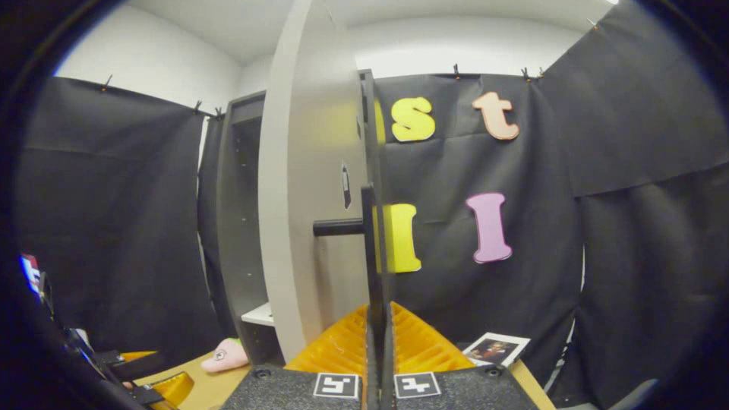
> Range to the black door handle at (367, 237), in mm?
120
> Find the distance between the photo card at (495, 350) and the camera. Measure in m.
0.48
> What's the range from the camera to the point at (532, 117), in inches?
29
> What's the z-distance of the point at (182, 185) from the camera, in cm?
87
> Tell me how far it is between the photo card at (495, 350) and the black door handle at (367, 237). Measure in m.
0.66
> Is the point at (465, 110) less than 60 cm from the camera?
No.
